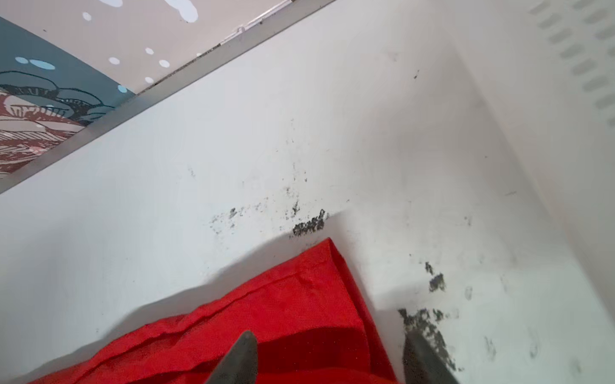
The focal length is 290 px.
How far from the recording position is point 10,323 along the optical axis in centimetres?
32.2

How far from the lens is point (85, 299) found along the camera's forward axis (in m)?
0.275

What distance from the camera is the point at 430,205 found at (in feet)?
0.508

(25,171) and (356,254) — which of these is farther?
(25,171)

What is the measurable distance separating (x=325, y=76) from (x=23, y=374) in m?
0.379

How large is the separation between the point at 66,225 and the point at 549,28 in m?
0.415

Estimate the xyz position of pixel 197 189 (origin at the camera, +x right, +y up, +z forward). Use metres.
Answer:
(-0.086, 0.002, 0.234)

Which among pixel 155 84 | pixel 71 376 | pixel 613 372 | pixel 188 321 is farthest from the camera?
pixel 155 84

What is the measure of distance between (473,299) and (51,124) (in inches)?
17.38

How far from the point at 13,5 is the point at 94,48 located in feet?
0.165

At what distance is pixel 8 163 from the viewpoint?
0.397m

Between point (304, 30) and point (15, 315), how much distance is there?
38.7cm

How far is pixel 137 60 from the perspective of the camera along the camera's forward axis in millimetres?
284

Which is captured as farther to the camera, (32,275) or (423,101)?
(32,275)

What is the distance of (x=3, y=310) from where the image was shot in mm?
332

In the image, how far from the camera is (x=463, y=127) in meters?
0.152

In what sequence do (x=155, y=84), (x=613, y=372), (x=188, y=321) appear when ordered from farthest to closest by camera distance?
(x=155, y=84), (x=188, y=321), (x=613, y=372)

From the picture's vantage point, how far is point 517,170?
137 millimetres

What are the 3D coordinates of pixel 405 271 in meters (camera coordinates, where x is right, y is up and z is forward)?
(0.055, -0.041, 0.156)

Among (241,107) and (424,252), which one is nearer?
(424,252)

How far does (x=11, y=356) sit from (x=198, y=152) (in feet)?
0.917

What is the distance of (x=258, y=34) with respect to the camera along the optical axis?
0.827ft

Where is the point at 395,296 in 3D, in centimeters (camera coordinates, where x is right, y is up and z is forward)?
(5.0, -5.4, 15.7)
